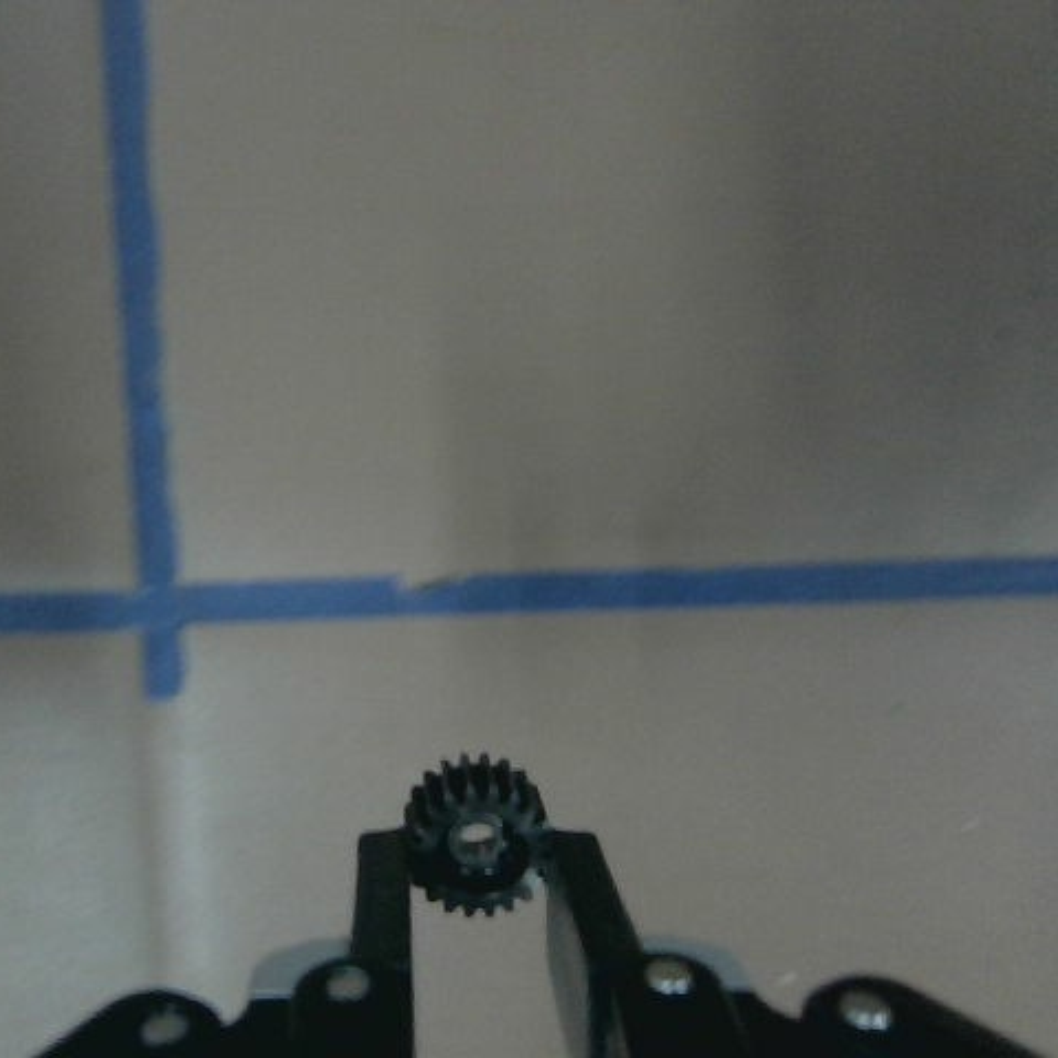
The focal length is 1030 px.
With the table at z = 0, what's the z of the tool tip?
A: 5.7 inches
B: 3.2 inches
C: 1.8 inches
B: 3.2 inches

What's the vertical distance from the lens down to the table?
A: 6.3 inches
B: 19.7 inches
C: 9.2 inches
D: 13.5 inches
C: 9.2 inches

